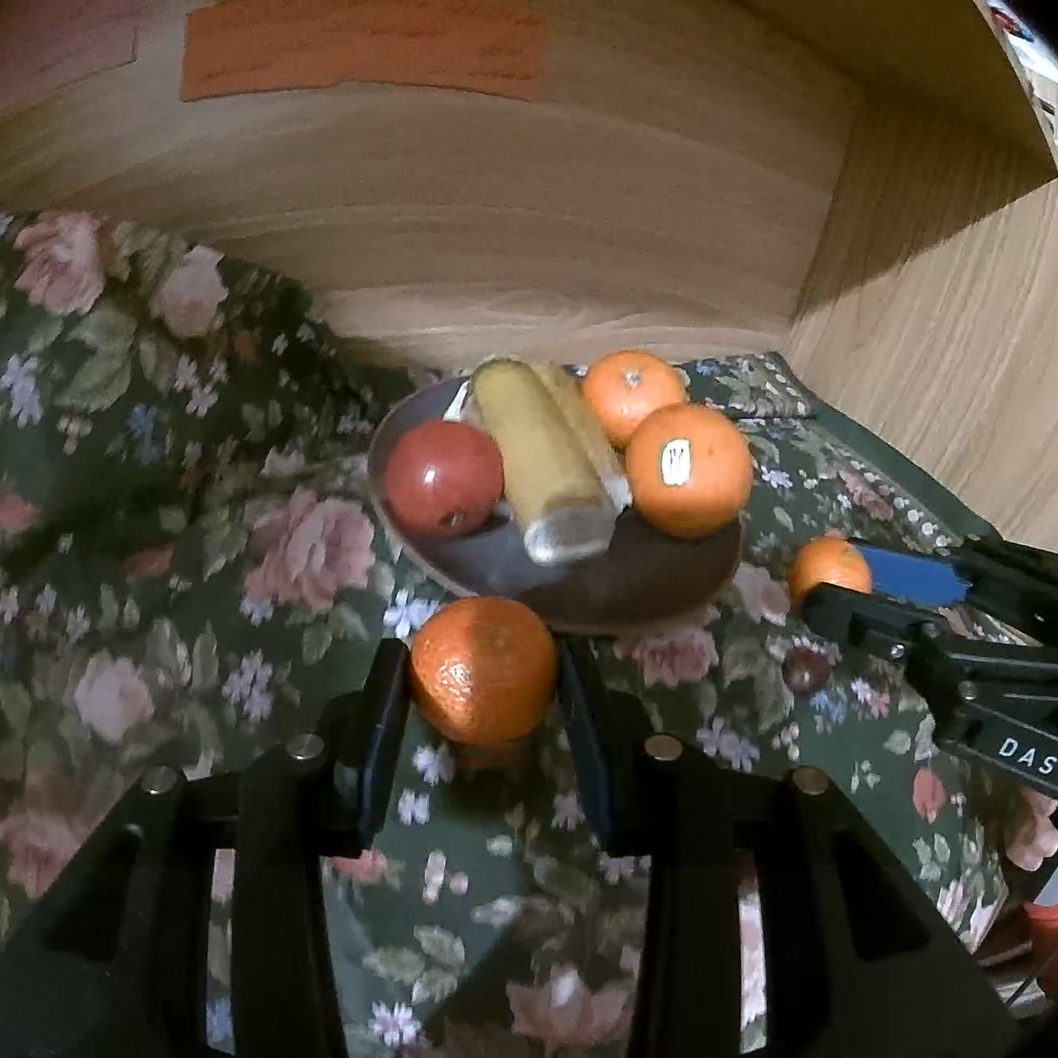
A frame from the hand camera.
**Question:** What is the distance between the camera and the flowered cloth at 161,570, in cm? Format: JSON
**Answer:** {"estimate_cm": 18.4}

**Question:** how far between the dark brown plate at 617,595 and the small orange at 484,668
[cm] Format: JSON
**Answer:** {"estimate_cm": 11.5}

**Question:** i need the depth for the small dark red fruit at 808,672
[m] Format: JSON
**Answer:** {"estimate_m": 0.176}

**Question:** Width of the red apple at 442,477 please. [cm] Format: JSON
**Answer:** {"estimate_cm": 4.9}

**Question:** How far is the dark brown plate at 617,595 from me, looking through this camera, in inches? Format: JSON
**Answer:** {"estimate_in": 8.1}

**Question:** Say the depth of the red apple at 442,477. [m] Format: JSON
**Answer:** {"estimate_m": 0.187}

